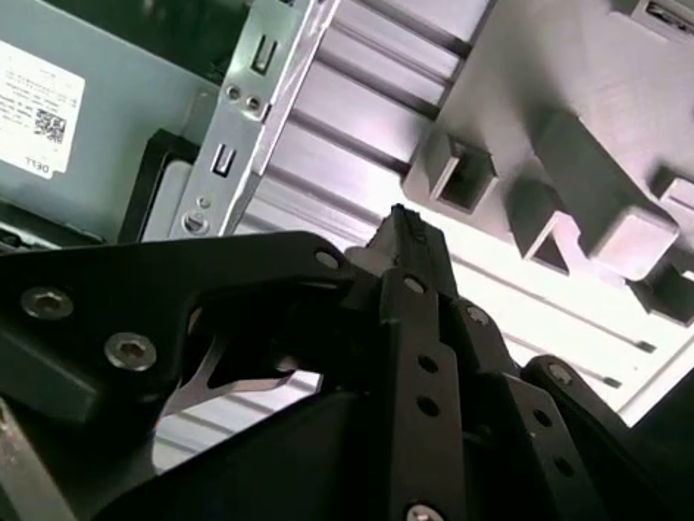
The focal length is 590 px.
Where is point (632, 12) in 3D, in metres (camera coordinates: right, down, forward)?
(0.144, -0.125, 0.291)

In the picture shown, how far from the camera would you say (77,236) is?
226 mm

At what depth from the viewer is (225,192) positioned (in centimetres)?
20.2

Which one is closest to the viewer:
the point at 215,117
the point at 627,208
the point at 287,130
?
the point at 215,117

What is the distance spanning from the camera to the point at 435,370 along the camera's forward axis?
0.317 ft

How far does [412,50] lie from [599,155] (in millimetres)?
124

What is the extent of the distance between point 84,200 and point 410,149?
0.674 feet

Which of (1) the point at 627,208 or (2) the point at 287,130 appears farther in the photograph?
(2) the point at 287,130

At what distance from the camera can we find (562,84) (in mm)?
333

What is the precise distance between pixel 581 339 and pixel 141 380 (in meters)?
0.41

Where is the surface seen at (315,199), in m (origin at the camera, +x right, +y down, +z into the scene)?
(-0.021, -0.040, 0.387)

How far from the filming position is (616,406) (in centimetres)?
45.9

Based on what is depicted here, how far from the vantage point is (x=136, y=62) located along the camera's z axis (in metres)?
0.20

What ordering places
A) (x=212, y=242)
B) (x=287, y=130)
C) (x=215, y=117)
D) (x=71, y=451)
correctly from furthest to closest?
(x=287, y=130) → (x=215, y=117) → (x=212, y=242) → (x=71, y=451)

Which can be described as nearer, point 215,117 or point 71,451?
point 71,451

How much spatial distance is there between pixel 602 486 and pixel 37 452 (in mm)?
88

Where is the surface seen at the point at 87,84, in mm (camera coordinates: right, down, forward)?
(-87, -59, 200)

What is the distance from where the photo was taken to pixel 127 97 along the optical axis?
0.661 ft

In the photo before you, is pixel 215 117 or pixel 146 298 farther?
pixel 215 117

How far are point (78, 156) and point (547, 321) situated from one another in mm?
332

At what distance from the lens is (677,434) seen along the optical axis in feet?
4.77

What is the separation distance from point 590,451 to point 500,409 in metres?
0.02

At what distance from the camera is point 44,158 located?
214mm
